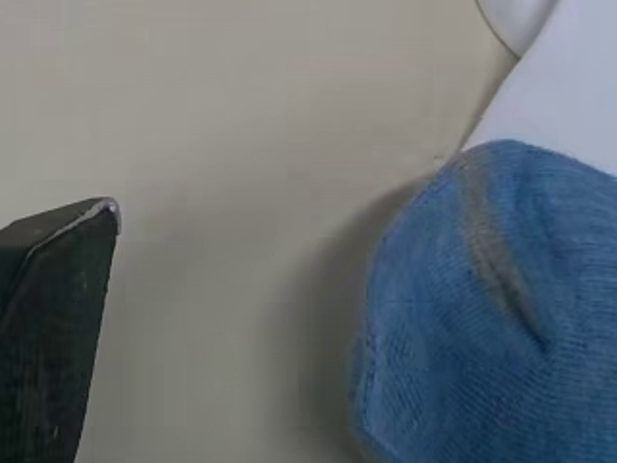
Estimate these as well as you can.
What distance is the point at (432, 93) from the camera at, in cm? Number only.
18.2
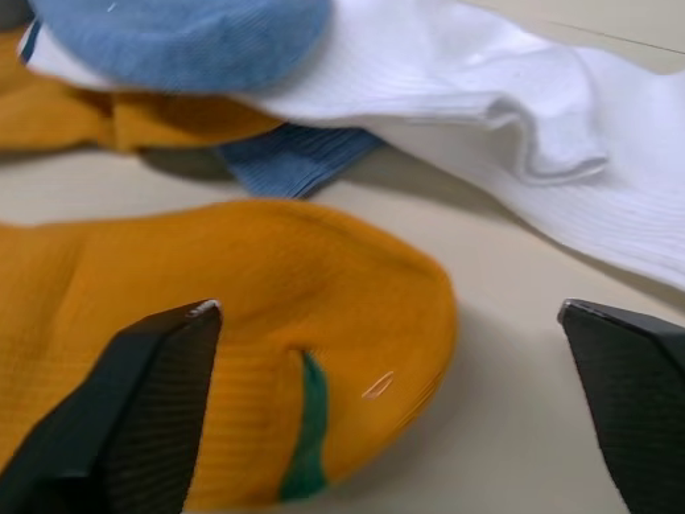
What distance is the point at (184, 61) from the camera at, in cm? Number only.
14.2
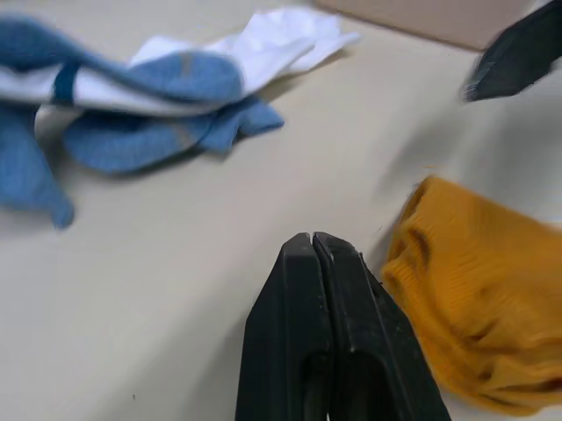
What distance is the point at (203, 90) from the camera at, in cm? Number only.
18.1
